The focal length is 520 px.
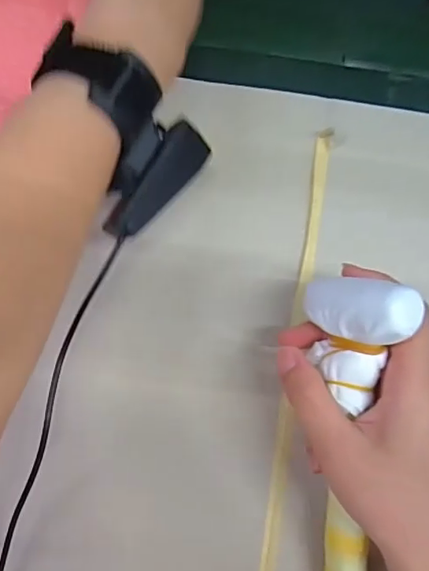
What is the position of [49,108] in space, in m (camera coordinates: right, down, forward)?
(-0.072, -0.076, 0.228)

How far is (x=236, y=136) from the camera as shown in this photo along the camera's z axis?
1.138ft

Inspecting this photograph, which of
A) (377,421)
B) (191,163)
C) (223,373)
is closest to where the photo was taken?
(377,421)

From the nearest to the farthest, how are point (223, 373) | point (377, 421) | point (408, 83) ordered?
point (377, 421) < point (223, 373) < point (408, 83)

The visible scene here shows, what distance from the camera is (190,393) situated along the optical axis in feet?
1.069

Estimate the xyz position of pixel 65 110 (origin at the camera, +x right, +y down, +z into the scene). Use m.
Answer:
(-0.065, -0.075, 0.229)

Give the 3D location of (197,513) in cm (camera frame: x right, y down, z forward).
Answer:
(-1.0, 14.4, 31.1)

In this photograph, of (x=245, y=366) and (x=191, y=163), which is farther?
(x=245, y=366)

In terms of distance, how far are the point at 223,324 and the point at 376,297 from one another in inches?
4.34

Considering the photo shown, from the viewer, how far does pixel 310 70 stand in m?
0.377

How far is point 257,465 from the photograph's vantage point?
0.320 m

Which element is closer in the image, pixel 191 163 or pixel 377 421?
pixel 377 421

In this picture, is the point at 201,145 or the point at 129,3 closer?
the point at 129,3

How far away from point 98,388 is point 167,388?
0.044m

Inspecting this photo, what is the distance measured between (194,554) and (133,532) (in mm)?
41

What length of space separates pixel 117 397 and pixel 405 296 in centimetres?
17.8

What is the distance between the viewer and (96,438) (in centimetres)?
31.0

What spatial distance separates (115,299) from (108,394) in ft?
0.199

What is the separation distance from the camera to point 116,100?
0.240 m

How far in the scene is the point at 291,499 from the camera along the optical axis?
1.044 ft

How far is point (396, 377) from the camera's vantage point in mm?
259

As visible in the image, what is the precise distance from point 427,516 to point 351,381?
0.235ft

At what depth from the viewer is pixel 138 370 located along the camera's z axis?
0.324 meters
